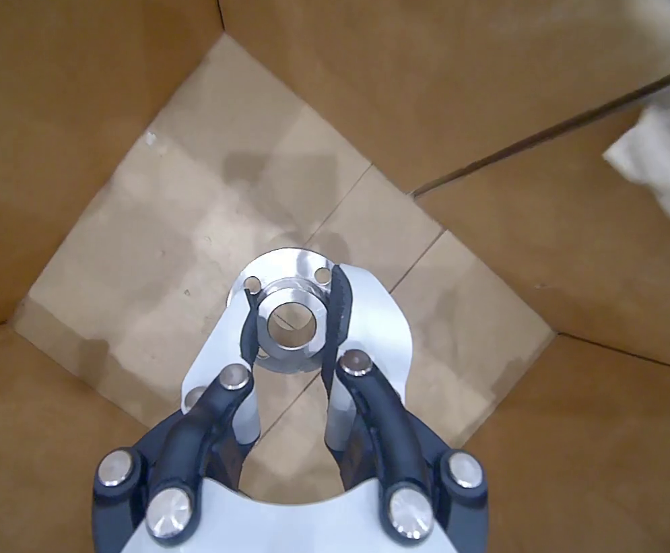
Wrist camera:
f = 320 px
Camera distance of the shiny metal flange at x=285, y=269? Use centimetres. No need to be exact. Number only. 13
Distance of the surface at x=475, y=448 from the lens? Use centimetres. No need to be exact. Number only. 23
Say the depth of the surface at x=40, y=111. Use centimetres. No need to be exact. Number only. 11
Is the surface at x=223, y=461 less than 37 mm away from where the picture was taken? No
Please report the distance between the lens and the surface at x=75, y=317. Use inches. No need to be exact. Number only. 7
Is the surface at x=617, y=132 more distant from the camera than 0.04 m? Yes
